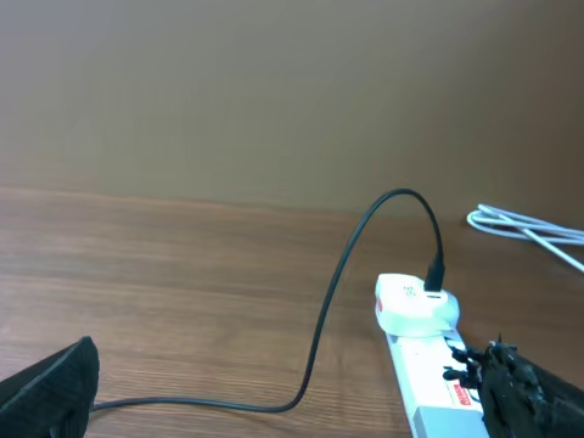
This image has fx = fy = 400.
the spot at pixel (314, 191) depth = 62.3 centimeters
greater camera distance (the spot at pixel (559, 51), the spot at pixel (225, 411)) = The spot at pixel (559, 51)
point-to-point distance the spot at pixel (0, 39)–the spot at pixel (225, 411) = 57.4 centimeters
